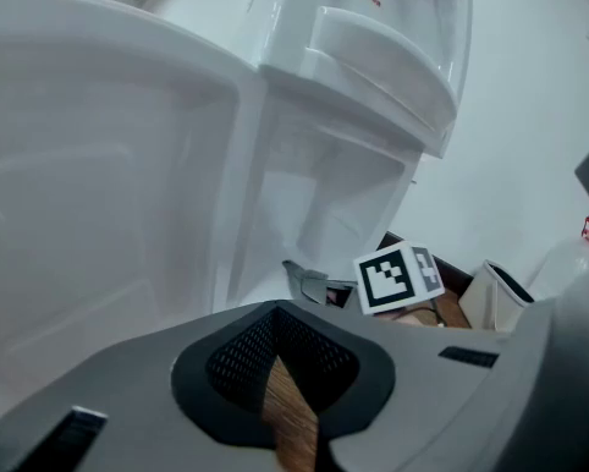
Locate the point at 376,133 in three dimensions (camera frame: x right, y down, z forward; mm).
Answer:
(104, -122, 196)

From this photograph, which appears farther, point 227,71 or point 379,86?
point 379,86

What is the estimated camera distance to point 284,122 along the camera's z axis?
0.485 ft

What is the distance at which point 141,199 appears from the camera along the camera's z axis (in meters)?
0.101

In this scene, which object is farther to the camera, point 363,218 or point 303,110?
point 363,218

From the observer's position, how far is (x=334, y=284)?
262 mm

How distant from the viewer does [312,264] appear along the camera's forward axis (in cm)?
47.0

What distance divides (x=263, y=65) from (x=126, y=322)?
0.246m

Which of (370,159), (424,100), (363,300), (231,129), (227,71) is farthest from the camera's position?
(370,159)

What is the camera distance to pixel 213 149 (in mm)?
110

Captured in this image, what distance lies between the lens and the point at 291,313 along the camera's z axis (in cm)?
9.5

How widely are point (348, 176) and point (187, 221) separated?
1.029 feet

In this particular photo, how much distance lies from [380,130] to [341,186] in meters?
0.186

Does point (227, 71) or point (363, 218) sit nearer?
point (227, 71)

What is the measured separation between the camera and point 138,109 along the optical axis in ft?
0.223

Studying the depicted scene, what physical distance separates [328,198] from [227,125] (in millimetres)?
328

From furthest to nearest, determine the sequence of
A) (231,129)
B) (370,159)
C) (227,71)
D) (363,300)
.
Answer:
(370,159)
(363,300)
(231,129)
(227,71)

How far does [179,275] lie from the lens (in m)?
0.164

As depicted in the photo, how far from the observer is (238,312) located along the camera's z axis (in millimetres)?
96

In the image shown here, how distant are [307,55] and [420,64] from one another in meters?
0.091

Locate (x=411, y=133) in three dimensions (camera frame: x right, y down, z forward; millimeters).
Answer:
(130, -106, 166)

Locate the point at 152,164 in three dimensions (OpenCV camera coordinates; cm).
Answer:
(-9.3, -4.5, 9.5)

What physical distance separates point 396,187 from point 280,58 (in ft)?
0.873
